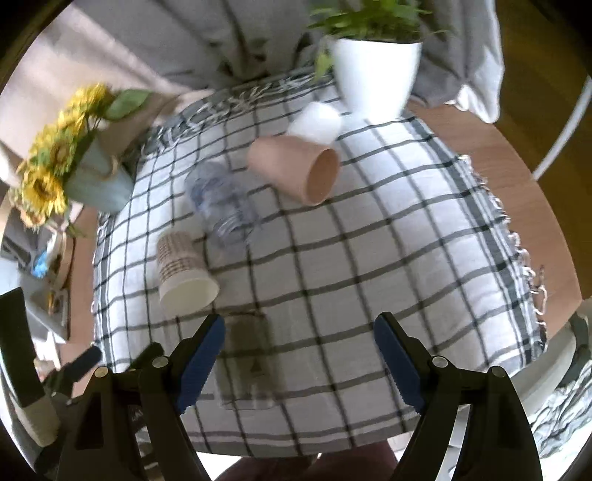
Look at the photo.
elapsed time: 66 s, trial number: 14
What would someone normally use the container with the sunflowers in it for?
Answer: Holding flowers
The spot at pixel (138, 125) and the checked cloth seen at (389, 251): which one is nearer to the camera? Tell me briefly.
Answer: Going with the checked cloth seen at (389, 251).
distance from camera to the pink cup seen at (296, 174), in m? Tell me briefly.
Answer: Roughly 0.251 metres from the viewpoint.
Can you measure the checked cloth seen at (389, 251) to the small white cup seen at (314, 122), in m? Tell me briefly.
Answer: Looks like 0.209 metres.
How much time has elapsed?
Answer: 66 seconds
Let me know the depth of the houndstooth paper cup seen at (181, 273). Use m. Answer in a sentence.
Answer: It's roughly 0.233 metres from the lens.
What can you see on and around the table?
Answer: There are several cups lying on a checked cloth, a vase of yellow flowers, a leafy plant in a pot and a pair of gripper fingers.
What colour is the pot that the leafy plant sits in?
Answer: White
